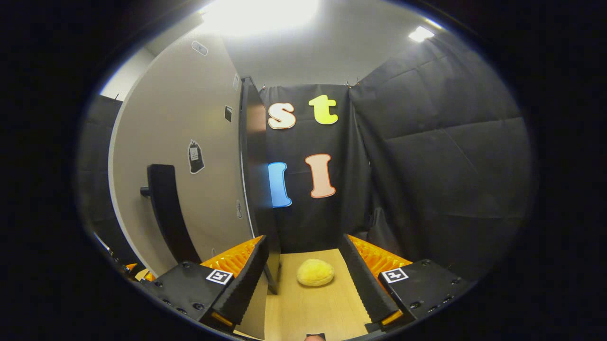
Relative to the camera, pixel (369, 238) sits at a depth of 798 mm.
The real-world distance between pixel (296, 266) and pixel (363, 222) is approximately 493 mm.
Relative to the camera, pixel (296, 266) sits at a depth of 633 mm.
Checking pixel (404, 196) against pixel (363, 222), the farther from the camera turns out to be pixel (363, 222).
